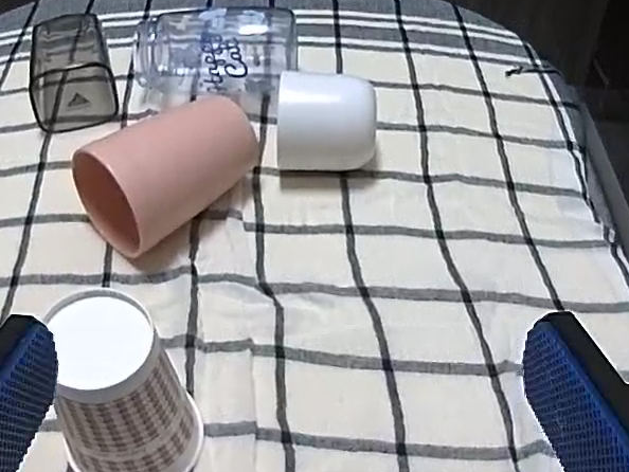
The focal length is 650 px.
Suppose the checked paper cup at column 124, row 402 gets bumped leftward in the photo. Does that move it toward the centre? Return JSON. Answer: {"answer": "no"}
With +z pointing forward from the camera, does the checked paper cup at column 124, row 402 have the greater z coordinate compared with the pink cup at column 164, row 182? Return JSON. Answer: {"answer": "no"}
If the checked paper cup at column 124, row 402 were pushed to the left in the image, would it end up nearer the photo's centre? Return JSON. Answer: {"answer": "no"}
After exchanging the two side halves of this picture, would the left half contain the pink cup at column 164, row 182? Return JSON. Answer: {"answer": "no"}
Measuring distance in pixels from the image's bottom edge, which of the checked paper cup at column 124, row 402 or the pink cup at column 164, row 182 is farther? Return JSON. Answer: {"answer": "the pink cup"}
